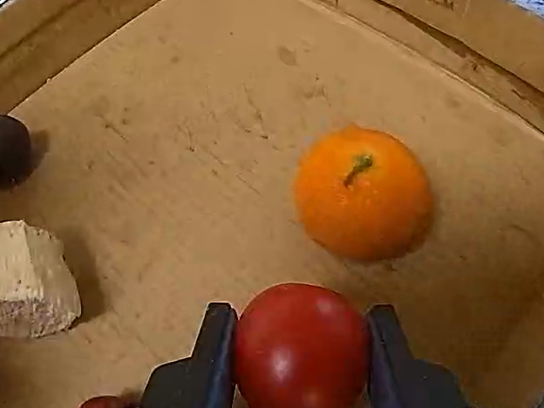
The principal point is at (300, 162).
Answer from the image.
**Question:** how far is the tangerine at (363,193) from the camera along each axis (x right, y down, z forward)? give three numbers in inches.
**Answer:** [0.7, 0.1, 5.1]

